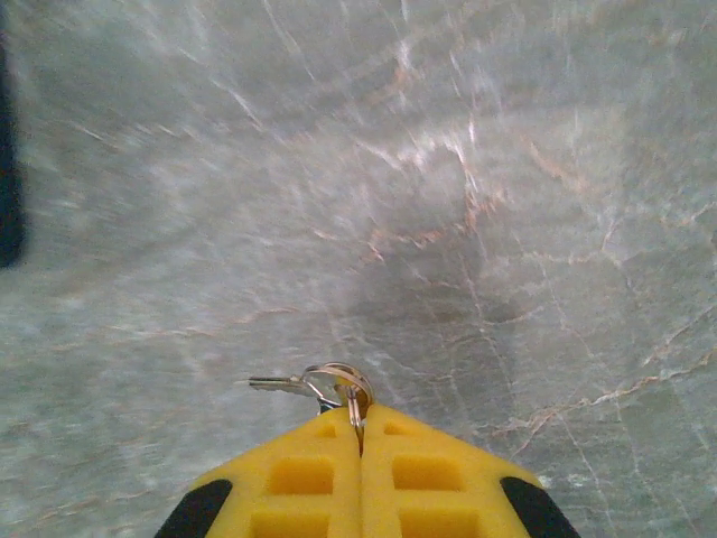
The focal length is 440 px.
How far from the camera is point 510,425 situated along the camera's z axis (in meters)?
0.136

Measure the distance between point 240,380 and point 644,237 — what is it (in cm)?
13.5

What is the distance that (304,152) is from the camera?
0.463 ft

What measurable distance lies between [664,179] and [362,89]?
0.093m

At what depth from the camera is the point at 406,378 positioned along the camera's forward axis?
14.0 centimetres

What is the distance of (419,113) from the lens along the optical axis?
0.135 m

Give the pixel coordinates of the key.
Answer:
[280,385]

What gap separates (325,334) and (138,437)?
0.265ft

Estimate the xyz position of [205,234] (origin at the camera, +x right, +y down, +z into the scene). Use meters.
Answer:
(-0.053, -0.010, 0.148)

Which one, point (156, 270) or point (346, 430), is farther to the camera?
point (156, 270)

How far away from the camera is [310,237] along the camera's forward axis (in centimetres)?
14.2

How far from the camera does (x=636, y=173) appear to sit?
0.126m

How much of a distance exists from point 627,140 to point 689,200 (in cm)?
2.4

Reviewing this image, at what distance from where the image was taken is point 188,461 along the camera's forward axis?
0.154 m

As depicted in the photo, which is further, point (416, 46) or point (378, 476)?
point (416, 46)

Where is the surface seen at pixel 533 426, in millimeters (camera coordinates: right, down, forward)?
(53, 50, 135)

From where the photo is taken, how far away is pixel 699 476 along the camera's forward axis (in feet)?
0.421

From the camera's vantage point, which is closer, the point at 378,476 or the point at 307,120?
the point at 378,476
